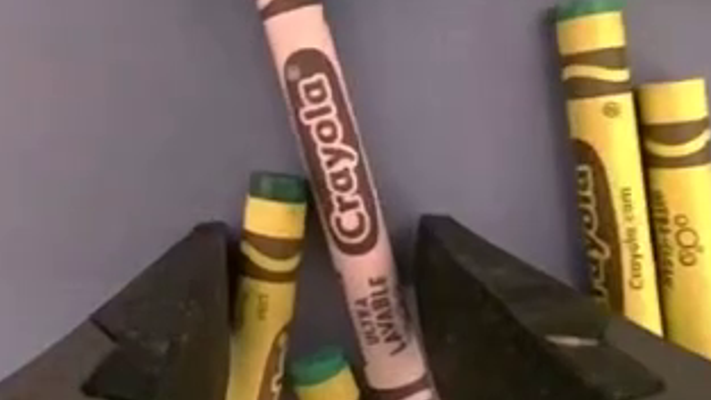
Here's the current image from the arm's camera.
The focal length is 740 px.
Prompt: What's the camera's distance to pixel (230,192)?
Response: It's 10.9 cm away.

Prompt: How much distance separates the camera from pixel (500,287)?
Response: Around 8.5 cm.

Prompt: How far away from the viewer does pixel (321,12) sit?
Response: The depth is 10.1 cm.

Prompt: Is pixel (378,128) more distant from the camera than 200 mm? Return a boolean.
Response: false

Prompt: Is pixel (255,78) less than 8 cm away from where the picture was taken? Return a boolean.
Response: false

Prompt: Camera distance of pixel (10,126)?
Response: Close to 10.3 cm.

